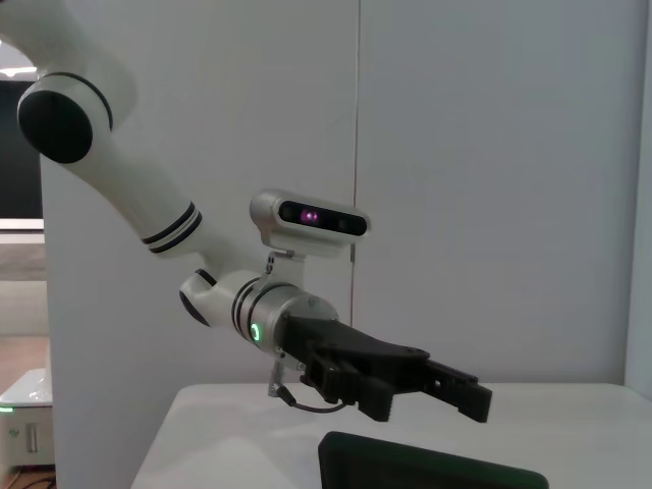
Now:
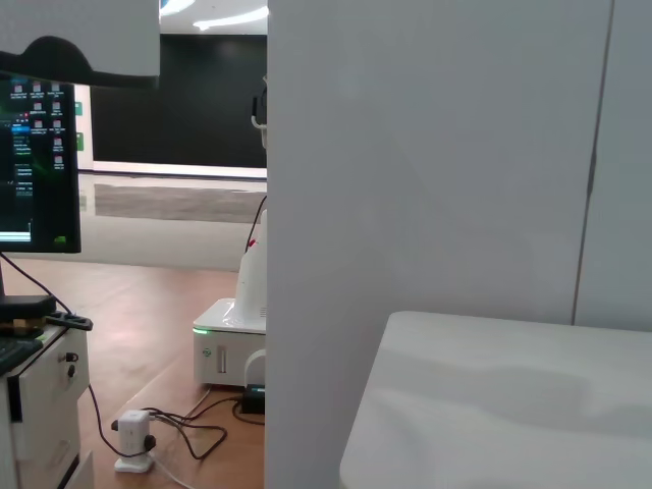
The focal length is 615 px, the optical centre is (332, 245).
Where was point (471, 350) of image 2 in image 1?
[249, 420]
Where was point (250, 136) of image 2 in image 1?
hidden
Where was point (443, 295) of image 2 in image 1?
[232, 365]
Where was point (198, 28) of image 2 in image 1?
[7, 75]
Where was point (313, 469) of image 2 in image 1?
out of view
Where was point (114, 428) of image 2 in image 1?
out of view
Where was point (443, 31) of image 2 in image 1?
[213, 121]
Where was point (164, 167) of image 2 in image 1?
out of view
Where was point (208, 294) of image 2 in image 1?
[18, 364]
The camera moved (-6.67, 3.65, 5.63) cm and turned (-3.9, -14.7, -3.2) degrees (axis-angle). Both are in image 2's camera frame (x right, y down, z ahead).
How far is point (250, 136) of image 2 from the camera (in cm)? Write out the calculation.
Match in image 1: hidden, so can't triangulate
Depth ≈ 620.8 cm
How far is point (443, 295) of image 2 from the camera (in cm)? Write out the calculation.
Match in image 1: (232, 365)
Lens distortion: small
With the camera's turn undone = (232, 365) rotated by (3.9, 14.7, 3.2) degrees = (386, 320)
Shift in x = 386 − 443 = -57 px
Pixels from centre = 386 − 332 = 54 px
Depth = (focal length × move right − pixels from centre × move ahead) / shift = (615 × (-6.67) − 54 × 5.63) / (-57) = (-4102.05 − 304.02) / (-57) = -4406.07 / (-57) = 77.3 cm
